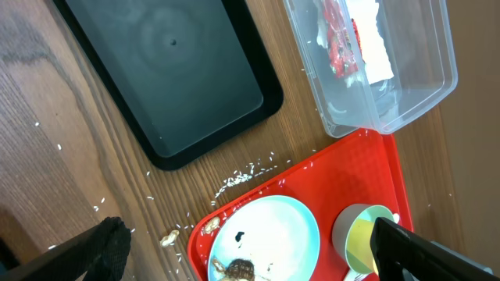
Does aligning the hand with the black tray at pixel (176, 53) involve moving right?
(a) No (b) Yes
a
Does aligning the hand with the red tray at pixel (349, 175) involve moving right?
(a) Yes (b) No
a
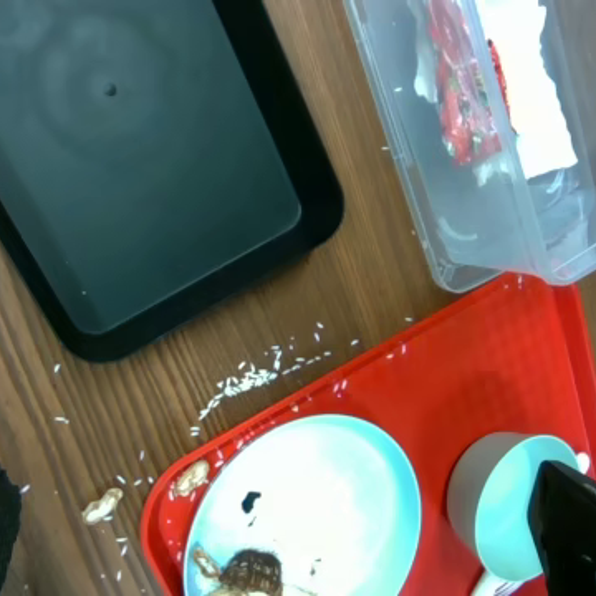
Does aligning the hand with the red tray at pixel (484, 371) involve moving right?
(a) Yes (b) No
a
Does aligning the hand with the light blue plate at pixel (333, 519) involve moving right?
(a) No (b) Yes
b
